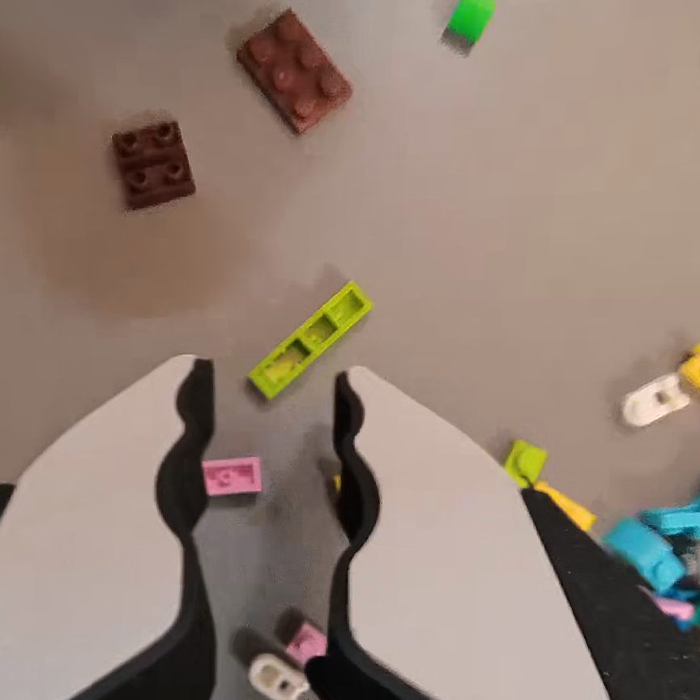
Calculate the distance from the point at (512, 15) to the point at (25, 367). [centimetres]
14.3 cm.

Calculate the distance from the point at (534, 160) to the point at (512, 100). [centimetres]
1.5 cm.

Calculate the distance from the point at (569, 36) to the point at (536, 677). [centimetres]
15.4 cm.

